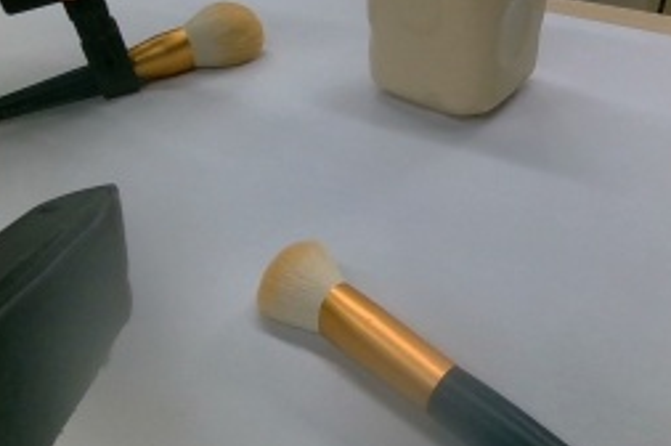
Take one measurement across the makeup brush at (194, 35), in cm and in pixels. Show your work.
Real span ≈ 3.4 cm
Endpoints: (191, 16), (201, 68)
Span in pixels = √((201 − 191)² + (68 − 16)²) = 53 px
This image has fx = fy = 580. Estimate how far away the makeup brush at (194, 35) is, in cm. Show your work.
Depth = focal length × real span / span in pixels = 580 × 3.4 / 53 = 37.2 cm
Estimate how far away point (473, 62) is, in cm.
29.4
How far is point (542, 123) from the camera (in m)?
0.32
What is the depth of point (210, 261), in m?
0.23
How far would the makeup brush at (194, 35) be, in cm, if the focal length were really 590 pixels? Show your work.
Depth = focal length × real span / span in pixels = 590 × 3.4 / 53 = 37.8 cm
